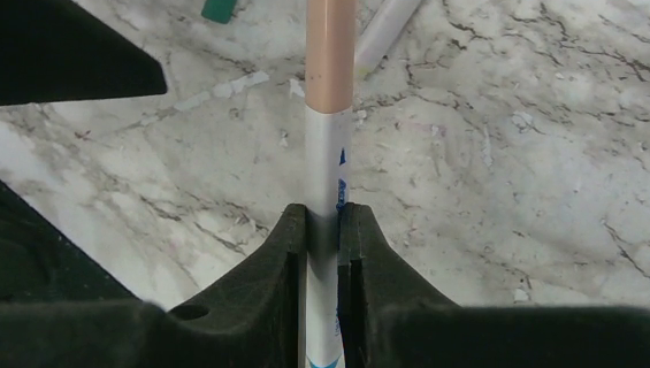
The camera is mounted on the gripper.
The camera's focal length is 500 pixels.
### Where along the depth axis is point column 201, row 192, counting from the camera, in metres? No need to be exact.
0.27 metres.

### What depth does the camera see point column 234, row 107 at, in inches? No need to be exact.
10 inches.

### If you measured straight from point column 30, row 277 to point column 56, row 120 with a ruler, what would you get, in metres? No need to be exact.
0.24 metres.

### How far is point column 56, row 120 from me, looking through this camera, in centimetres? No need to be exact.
31 centimetres.

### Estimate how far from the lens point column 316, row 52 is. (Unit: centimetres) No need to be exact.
12 centimetres.

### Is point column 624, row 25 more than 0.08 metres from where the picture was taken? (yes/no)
Yes.

